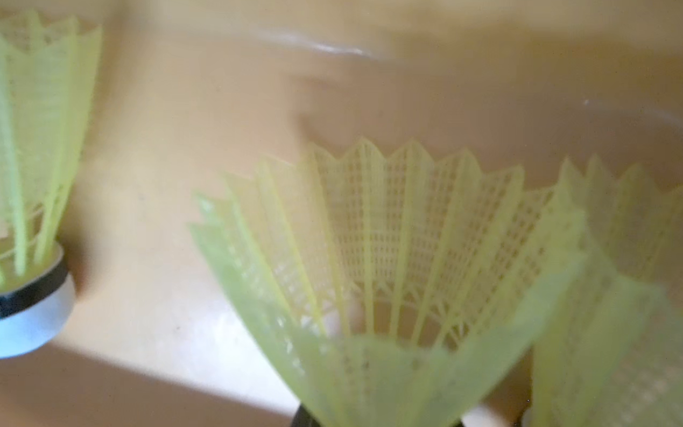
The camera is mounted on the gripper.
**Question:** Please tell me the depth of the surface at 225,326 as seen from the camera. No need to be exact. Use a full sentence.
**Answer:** The surface at 225,326 is at a depth of 11 centimeters.

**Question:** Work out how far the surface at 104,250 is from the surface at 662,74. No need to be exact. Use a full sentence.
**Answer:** Taking depth into account, the surface at 104,250 and the surface at 662,74 are 15 centimeters apart.

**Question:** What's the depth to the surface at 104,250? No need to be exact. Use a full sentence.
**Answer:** Relative to the camera, the surface at 104,250 sits at a depth of 11 centimeters.

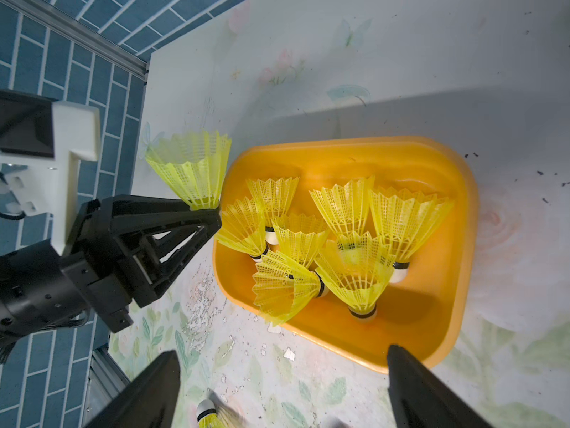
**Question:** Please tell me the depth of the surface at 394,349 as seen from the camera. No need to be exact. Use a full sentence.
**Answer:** The surface at 394,349 is at a depth of 9 centimeters.

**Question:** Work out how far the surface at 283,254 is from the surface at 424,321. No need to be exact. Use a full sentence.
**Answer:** Taking depth into account, the surface at 283,254 and the surface at 424,321 are 14 centimeters apart.

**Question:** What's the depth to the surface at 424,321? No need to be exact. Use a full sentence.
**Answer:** Relative to the camera, the surface at 424,321 sits at a depth of 22 centimeters.

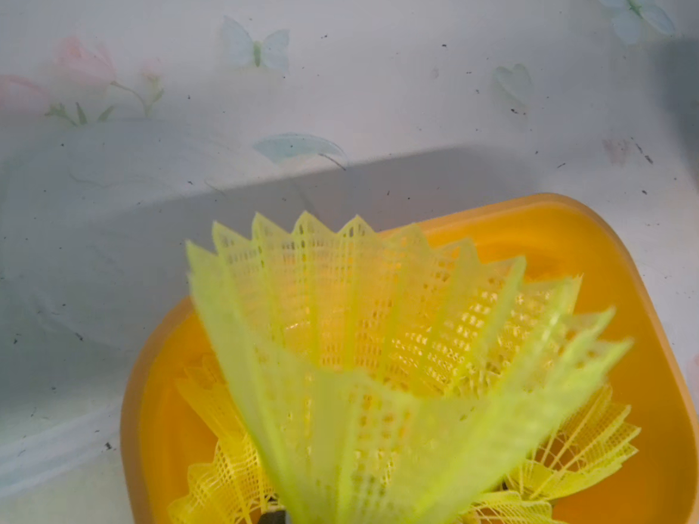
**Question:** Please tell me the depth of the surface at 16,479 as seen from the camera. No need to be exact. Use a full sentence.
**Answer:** The surface at 16,479 is at a depth of 16 centimeters.

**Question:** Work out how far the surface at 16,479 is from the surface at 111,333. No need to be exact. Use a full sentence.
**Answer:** Taking depth into account, the surface at 16,479 and the surface at 111,333 are 7 centimeters apart.

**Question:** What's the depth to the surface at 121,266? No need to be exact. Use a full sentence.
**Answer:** Relative to the camera, the surface at 121,266 sits at a depth of 20 centimeters.

